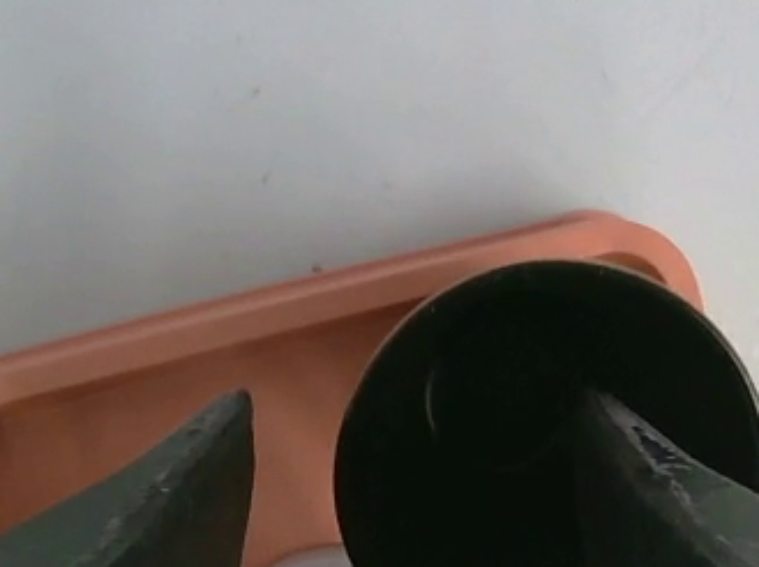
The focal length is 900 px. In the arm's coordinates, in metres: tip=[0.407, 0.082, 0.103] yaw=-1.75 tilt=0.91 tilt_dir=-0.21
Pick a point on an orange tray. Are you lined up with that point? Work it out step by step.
Orange tray: pixel (72, 418)
Where the gripper would land, going straight down: (407, 383)
Gap right in the image: about -0.081 m
Gap up in the image: about -0.007 m
Image right, in the arm's axes = (cos(yaw), sin(yaw)) = (cos(-1.75), sin(-1.75)) = (-0.178, -0.984)
Image up, in the arm's axes = (-sin(yaw), cos(yaw)) = (0.984, -0.178)
Move = gap right * image right + gap up * image up = -0.081 * (-0.178, -0.984) + (-0.007) * (0.984, -0.178) = (0.008, 0.081) m
New position = tip + move = (0.407, 0.082) + (0.008, 0.081) = (0.415, 0.163) m
Distance to move = sqrt(0.008^2 + 0.081^2) = 0.081 m
Lined up (within 0.02 m)? 0.081 >= 0.02, so no
